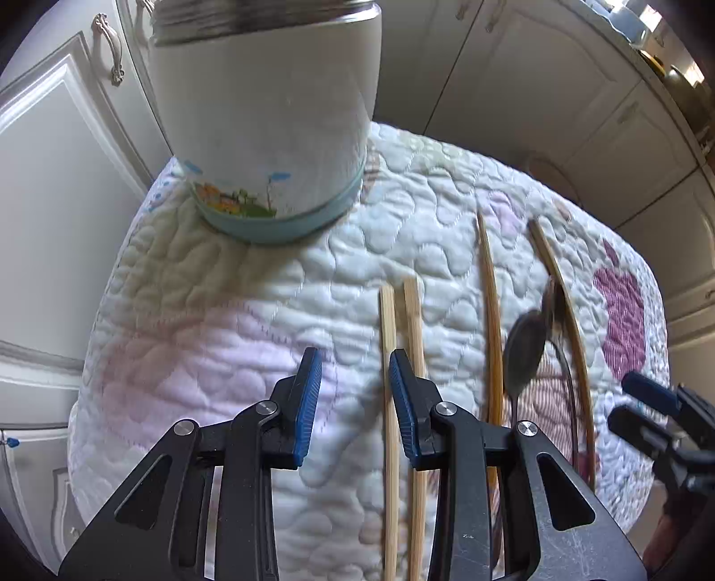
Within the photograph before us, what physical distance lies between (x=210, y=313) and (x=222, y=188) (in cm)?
6.3

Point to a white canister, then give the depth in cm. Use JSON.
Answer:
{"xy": [267, 120], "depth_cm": 7.3}

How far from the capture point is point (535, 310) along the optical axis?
5.82 inches

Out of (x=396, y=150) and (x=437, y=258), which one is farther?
(x=396, y=150)

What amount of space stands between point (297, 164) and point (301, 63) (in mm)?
42

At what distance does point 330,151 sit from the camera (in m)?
0.100

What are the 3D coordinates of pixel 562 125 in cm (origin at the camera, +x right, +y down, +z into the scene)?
(58.9, -47.1, 49.9)

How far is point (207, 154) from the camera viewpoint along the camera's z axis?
0.270ft

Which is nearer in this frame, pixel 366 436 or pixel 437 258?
pixel 366 436

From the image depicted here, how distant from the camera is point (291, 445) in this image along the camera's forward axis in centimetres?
6.8

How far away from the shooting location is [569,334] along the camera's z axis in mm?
151

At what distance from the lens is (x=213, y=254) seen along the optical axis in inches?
5.39

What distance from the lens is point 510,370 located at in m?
0.135

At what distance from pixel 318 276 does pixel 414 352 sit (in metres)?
0.062

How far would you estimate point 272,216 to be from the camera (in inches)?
4.76

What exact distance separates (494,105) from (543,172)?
10.68 inches

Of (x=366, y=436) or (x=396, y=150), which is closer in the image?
(x=366, y=436)

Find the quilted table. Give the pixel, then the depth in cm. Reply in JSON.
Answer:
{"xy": [187, 291], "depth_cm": 12.9}

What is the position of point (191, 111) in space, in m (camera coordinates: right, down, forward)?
(-0.053, -0.059, 0.064)
